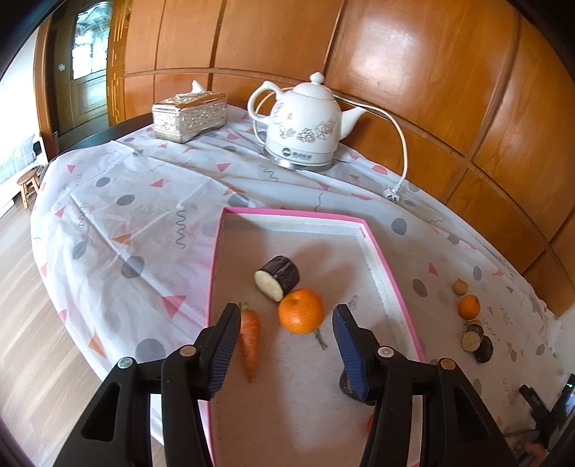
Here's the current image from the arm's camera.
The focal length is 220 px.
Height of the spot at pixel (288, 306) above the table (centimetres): 3.1
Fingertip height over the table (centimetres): 7.4
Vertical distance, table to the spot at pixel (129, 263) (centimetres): 0.0
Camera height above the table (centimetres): 19.2
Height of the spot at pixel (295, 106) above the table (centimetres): 11.8
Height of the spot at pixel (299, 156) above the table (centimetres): 2.7
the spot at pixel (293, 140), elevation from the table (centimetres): 5.6
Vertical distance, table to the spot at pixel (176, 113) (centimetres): 7.2
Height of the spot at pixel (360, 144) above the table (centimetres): 5.1
